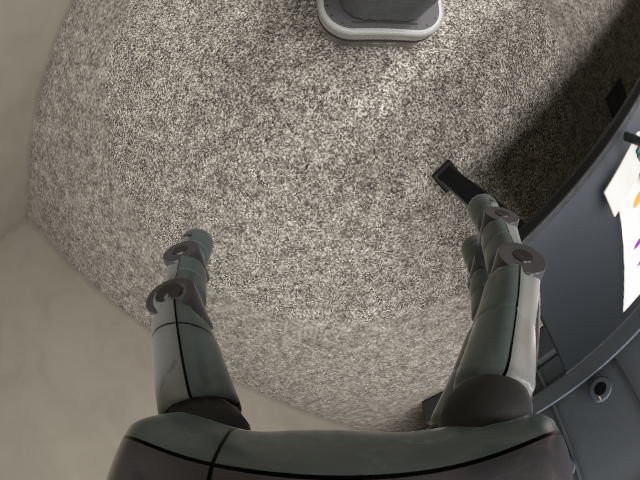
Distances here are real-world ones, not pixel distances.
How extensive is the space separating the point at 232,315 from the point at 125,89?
1658 millimetres

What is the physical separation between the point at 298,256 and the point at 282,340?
2.601 feet

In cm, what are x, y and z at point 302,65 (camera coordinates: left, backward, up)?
(7.8, -100.4, 77.9)

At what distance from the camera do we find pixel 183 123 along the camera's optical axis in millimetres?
1149

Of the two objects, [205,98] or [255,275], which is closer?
[205,98]

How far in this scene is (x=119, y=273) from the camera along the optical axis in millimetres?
1711

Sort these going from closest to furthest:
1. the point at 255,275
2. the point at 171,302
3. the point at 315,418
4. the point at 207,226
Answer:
the point at 171,302, the point at 207,226, the point at 255,275, the point at 315,418

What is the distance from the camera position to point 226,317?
5.965 feet

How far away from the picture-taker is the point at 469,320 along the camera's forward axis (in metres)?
1.712

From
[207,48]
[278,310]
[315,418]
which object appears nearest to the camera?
[207,48]

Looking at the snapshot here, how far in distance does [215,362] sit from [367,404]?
116.20 inches

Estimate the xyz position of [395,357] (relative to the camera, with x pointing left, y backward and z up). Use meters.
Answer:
(-0.613, -1.946, -0.954)

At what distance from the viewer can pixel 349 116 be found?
1.112 meters

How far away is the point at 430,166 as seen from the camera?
1198 mm

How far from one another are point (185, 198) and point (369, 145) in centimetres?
103.6

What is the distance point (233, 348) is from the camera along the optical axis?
6.604ft

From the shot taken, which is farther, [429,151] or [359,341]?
[359,341]

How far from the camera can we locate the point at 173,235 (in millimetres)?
1491

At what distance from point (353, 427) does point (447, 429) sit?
3.631 meters

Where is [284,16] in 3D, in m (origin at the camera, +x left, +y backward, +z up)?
(0.159, -0.882, 1.002)

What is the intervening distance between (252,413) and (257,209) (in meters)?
2.041

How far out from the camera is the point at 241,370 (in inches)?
86.14

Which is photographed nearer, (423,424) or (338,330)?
(338,330)
